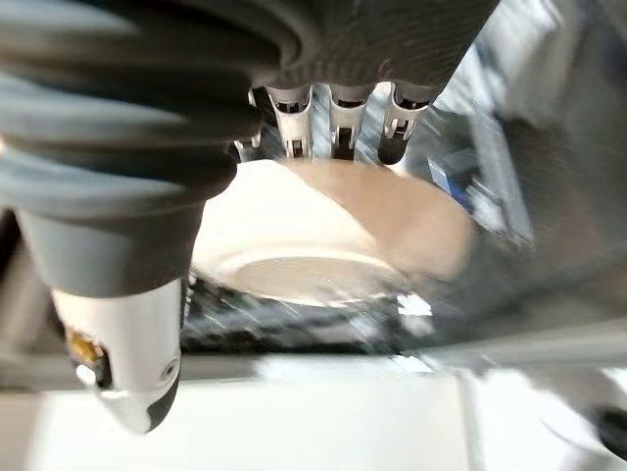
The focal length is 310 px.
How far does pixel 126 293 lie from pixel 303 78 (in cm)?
6.6

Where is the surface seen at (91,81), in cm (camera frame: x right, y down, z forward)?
(-2.8, -2.3, 4.3)

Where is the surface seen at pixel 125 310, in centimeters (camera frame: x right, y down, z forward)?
(-3.7, 1.3, 6.6)

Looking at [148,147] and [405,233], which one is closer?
[148,147]

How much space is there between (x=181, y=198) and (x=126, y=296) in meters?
0.02

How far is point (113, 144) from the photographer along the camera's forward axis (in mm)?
47

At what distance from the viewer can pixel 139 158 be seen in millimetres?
50

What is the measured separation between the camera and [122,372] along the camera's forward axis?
3.10 inches

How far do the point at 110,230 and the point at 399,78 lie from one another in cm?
8.2

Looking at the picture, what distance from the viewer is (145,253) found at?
0.194 ft

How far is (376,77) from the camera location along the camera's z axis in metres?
0.08

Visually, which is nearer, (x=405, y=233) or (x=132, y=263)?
(x=132, y=263)

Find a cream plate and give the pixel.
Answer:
(322, 241)

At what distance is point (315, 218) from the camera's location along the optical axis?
0.361 feet

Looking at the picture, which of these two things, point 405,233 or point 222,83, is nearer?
point 222,83

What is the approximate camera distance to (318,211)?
109mm

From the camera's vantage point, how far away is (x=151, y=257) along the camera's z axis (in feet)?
0.20

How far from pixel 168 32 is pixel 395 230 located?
0.10 metres
